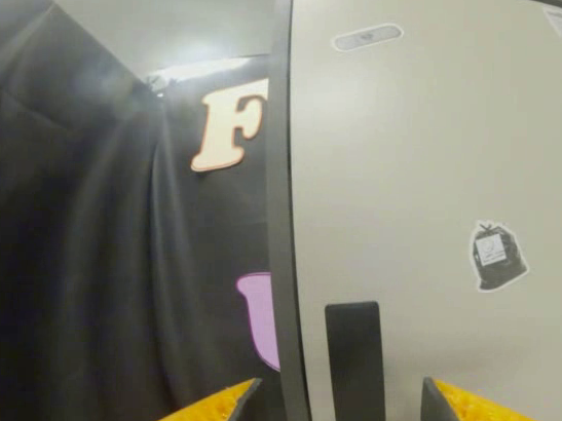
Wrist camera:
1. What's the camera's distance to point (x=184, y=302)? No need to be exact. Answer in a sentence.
The camera is separated from point (x=184, y=302) by 834 millimetres.
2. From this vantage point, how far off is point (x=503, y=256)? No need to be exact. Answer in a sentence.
The distance between the lens and point (x=503, y=256) is 181 millimetres.
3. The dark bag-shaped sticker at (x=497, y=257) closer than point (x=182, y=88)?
yes
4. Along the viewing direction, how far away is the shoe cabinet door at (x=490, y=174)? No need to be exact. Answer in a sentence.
The camera sees the shoe cabinet door at (x=490, y=174) at a depth of 195 millimetres.
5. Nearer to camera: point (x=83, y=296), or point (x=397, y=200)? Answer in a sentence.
When point (x=83, y=296) and point (x=397, y=200) are compared by distance to the camera, the closer is point (x=397, y=200).
